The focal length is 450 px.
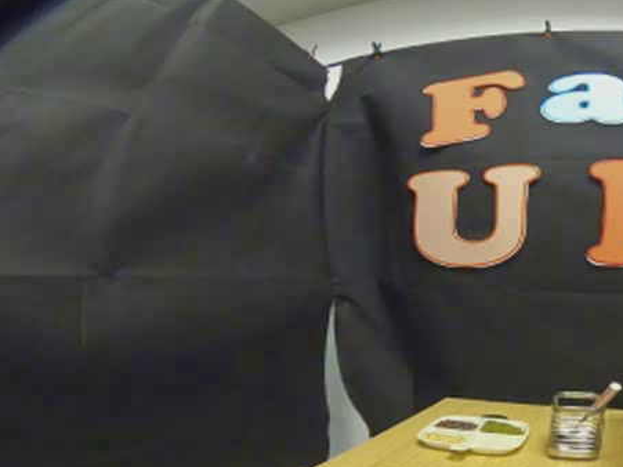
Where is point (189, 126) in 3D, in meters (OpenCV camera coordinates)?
(-0.299, -0.279, 0.971)

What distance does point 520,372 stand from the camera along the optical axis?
872mm

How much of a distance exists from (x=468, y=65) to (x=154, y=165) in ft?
2.850

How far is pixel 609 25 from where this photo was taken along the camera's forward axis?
99.6 centimetres

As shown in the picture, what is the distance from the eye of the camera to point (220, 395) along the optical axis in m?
0.910

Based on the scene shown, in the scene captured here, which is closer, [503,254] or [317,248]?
[503,254]

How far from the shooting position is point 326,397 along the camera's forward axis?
1193mm

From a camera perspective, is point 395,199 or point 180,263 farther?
point 395,199

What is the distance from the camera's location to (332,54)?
1.626 metres

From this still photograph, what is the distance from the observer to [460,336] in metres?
0.978

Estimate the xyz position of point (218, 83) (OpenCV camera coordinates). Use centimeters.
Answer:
(-27.3, -43.1, 107.1)

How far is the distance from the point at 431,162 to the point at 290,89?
0.532m

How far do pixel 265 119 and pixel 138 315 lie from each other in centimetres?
66.6

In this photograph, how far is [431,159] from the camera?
112.5 centimetres

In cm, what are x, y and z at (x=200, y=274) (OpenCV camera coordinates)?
(-24.1, 8.4, 93.4)

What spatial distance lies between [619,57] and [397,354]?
109.6 cm

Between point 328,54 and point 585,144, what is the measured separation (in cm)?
110.8

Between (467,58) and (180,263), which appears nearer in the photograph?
(180,263)

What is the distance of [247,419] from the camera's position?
3.120 feet

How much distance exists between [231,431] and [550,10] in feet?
5.399

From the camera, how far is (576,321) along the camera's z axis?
81.0cm
